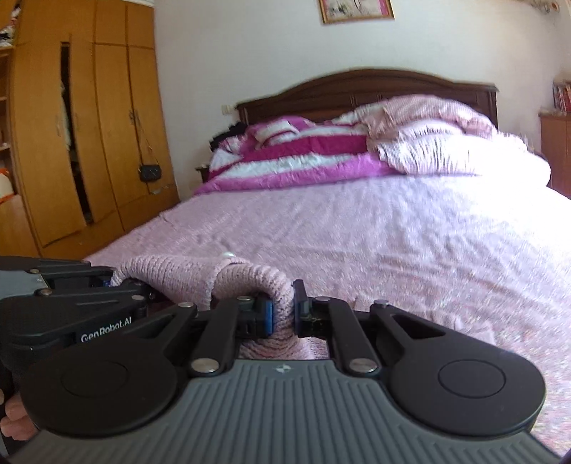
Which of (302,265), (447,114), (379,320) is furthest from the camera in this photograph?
(447,114)

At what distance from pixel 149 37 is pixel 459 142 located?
2.959 m

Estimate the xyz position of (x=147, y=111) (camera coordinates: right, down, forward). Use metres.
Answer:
(-1.359, -1.126, 2.237)

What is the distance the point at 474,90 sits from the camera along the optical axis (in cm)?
144.4

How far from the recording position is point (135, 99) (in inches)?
81.35

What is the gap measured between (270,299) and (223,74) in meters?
2.487

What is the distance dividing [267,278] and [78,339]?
0.295ft

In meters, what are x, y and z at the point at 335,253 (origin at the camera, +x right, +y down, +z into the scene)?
(0.100, 0.057, 0.508)

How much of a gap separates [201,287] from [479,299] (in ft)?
1.225

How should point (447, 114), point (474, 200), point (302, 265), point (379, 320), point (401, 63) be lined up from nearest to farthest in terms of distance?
point (379, 320) → point (302, 265) → point (474, 200) → point (447, 114) → point (401, 63)

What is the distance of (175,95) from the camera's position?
91.65 inches

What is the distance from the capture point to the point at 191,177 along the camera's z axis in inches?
102.16

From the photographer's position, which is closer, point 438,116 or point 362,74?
point 438,116

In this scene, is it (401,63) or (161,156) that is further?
(161,156)

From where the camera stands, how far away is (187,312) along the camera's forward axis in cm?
8.4

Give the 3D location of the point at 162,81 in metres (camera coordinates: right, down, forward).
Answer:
(-1.276, -1.507, 2.309)

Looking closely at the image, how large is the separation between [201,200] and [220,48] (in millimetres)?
1691

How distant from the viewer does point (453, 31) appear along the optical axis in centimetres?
135.3

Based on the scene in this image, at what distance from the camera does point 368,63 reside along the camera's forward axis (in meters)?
1.722

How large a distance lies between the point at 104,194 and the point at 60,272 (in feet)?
7.071

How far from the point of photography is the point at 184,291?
0.129 metres

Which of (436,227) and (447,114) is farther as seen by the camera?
(447,114)

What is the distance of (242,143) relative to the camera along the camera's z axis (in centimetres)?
196.6
